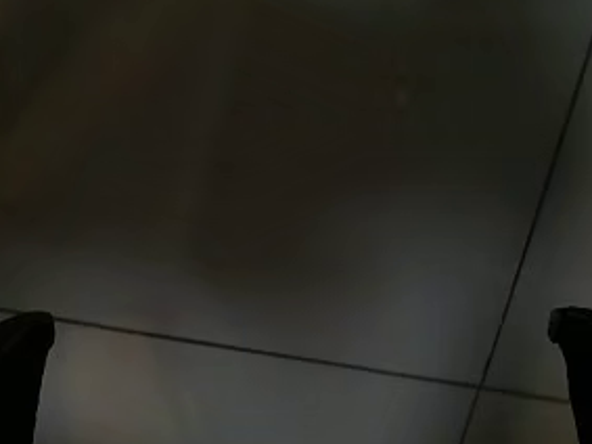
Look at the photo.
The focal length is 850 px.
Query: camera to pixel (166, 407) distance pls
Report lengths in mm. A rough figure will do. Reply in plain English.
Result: Somewhere near 672 mm.
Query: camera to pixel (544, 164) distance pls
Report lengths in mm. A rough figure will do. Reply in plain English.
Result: Somewhere near 715 mm.
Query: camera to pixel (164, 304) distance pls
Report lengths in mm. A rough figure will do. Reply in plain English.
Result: Somewhere near 649 mm.
